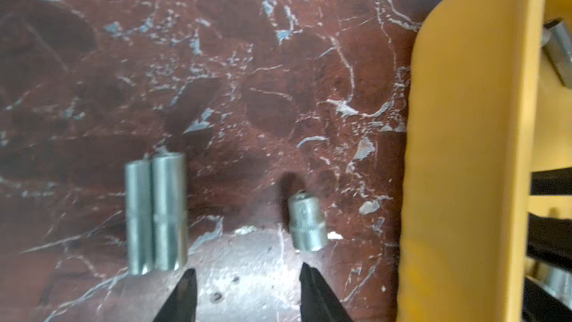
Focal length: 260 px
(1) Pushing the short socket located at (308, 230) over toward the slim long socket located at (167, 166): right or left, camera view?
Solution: left
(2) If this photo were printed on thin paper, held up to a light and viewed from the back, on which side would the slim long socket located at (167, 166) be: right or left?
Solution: right
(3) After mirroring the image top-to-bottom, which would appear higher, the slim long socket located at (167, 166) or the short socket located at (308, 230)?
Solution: the short socket
